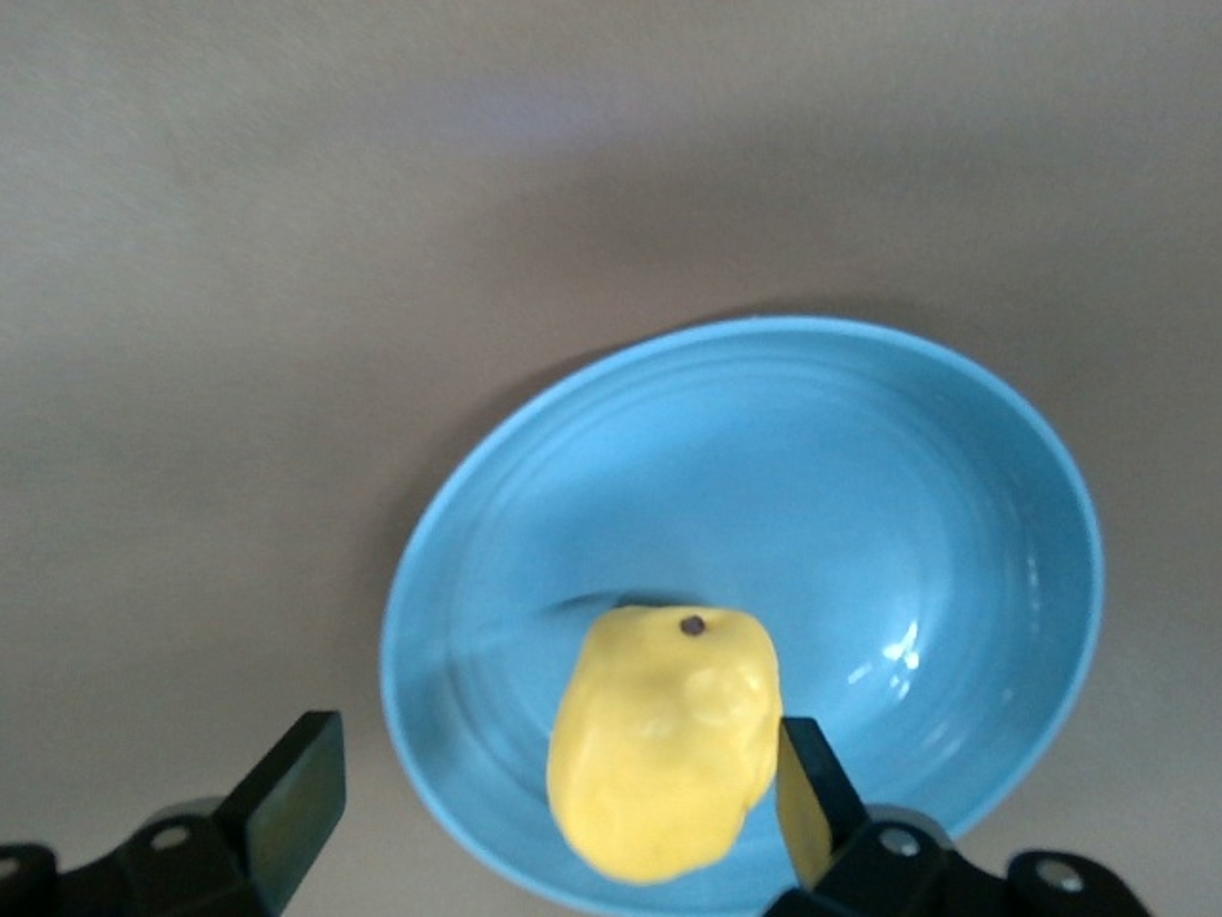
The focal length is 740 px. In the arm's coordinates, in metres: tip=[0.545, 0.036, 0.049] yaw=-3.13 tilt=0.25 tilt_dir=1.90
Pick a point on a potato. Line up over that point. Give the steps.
Potato: at (667, 736)
Spot straight below the gripper: (561, 607)
Offset right in the image ≈ 0.023 m
Offset up in the image ≈ -0.009 m
Image right, in the arm's axes = (cos(yaw), sin(yaw)) = (cos(-3.13), sin(-3.13)) = (-1.000, -0.012)
Image up, in the arm's axes = (-sin(yaw), cos(yaw)) = (0.012, -1.000)
Move = offset right · image right + offset up · image up = 0.023 · (-1.000, -0.012) + (-0.009) · (0.012, -1.000) = (-0.023, 0.009) m
Target = tip + move = (0.545, 0.036) + (-0.023, 0.009) = (0.522, 0.045) m
Length of the move = √((-0.023)² + 0.009²) = 0.025 m
Lined up already (within 0.02 m)? 0.025 ≥ 0.02, so no
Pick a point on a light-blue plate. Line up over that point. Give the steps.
Light-blue plate: at (917, 497)
Spot straight below the gripper: (561, 607)
Offset right in the image ≈ 0.101 m
Offset up in the image ≈ 0.029 m
Image right, in the arm's axes = (cos(yaw), sin(yaw)) = (cos(-3.13), sin(-3.13)) = (-1.000, -0.012)
Image up, in the arm's axes = (-sin(yaw), cos(yaw)) = (0.012, -1.000)
Move = offset right · image right + offset up · image up = 0.101 · (-1.000, -0.012) + 0.029 · (0.012, -1.000) = (-0.101, -0.030) m
Target = tip + move = (0.545, 0.036) + (-0.101, -0.030) = (0.444, 0.006) m
Length of the move = √((-0.101)² + (-0.030)²) = 0.105 m
Lined up already (within 0.02 m)? 0.105 ≥ 0.02, so no
